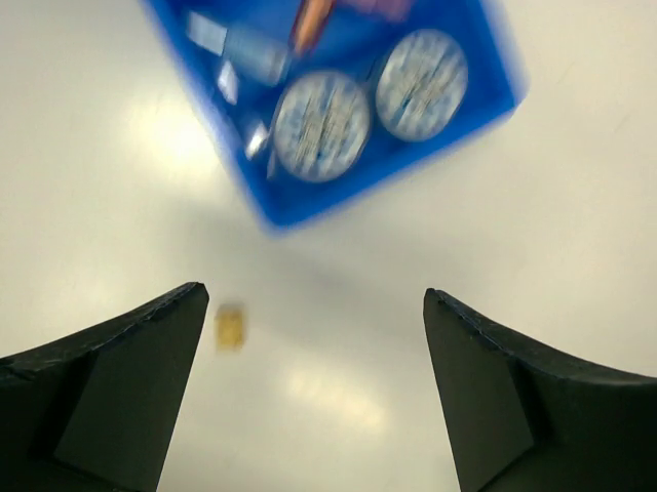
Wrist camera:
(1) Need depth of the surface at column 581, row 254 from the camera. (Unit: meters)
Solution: 0.414 m
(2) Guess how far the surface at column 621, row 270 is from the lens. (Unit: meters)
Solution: 0.427 m
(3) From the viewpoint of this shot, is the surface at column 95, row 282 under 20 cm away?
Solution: no
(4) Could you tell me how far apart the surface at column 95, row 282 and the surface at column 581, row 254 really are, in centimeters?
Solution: 46.1 cm
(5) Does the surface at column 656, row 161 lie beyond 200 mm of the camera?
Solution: yes
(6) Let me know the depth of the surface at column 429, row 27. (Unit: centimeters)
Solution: 30.4 cm
